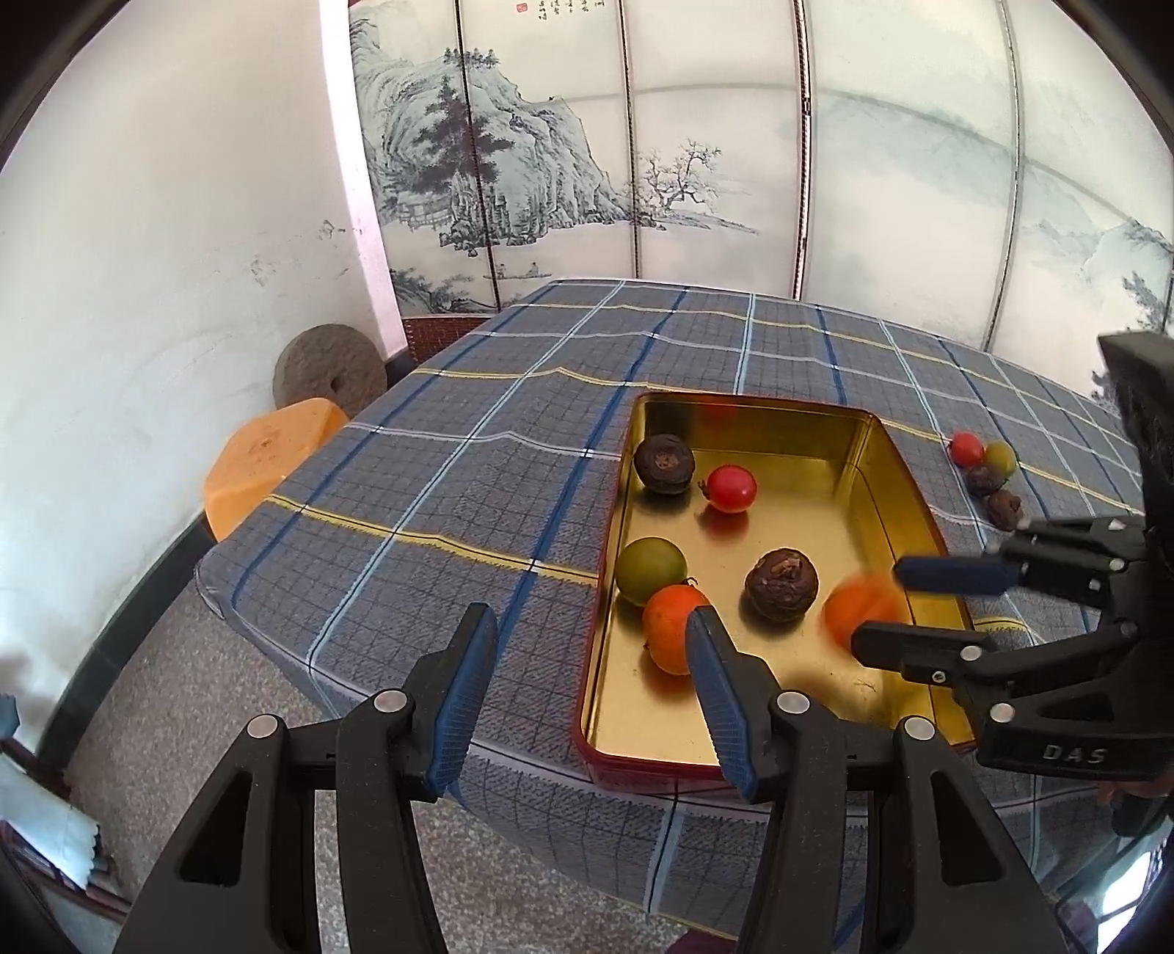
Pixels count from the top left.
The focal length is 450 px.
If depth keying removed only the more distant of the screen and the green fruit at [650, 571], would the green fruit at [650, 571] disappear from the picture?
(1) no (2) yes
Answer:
1
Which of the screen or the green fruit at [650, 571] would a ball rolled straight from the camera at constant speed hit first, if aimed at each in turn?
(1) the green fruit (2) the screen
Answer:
1
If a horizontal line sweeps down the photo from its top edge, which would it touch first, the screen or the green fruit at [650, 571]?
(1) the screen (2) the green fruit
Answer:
1
